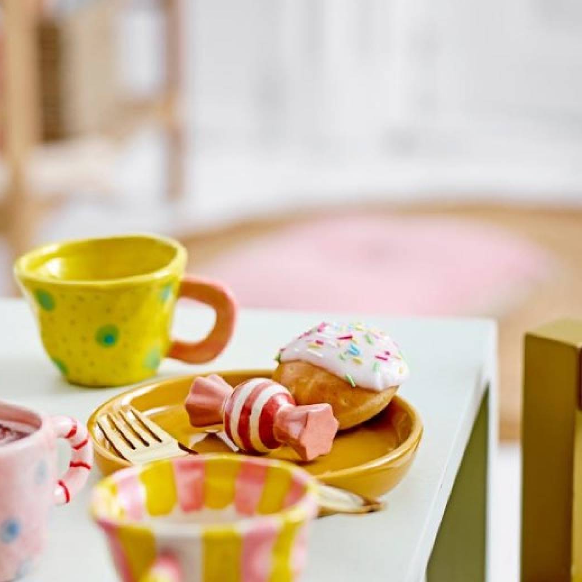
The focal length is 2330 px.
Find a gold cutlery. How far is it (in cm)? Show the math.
Pixel: (163, 447)
Endpoints: (95, 423), (381, 509)
Apparent size = √((381 − 95)² + (509 − 423)²) = 299 px
Actual size ≈ 13.9 cm
Distance = focal length × actual size ÷ apparent size = 2330 × 13.9 ÷ 299 = 108.3 cm
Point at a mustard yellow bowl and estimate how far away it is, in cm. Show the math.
Pixel: (342, 467)
Endpoints: (95, 413), (415, 453)
Apparent size = √((415 − 95)² + (453 − 413)²) = 322 px
Actual size ≈ 15.2 cm
Distance = focal length × actual size ÷ apparent size = 2330 × 15.2 ÷ 322 = 110.0 cm
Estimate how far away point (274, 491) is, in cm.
94.3
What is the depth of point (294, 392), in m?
1.11
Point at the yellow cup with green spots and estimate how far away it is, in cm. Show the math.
Pixel: (119, 307)
Endpoints: (23, 293), (234, 323)
Apparent size = √((234 − 23)² + (323 − 293)²) = 213 px
Actual size ≈ 11.0 cm
Distance = focal length × actual size ÷ apparent size = 2330 × 11.0 ÷ 213 = 120.3 cm
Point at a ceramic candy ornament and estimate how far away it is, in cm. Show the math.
Pixel: (261, 416)
Endpoints: (187, 395), (334, 436)
Apparent size = √((334 − 187)² + (436 − 395)²) = 153 px
Actual size ≈ 7.1 cm
Distance = focal length × actual size ÷ apparent size = 2330 × 7.1 ÷ 153 = 108.1 cm
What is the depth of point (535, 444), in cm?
117.7
